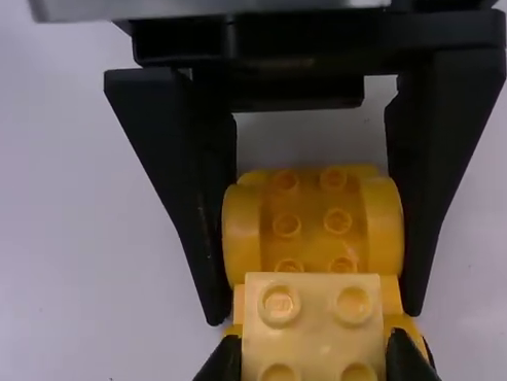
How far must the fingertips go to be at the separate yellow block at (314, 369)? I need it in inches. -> 0.5 inches.
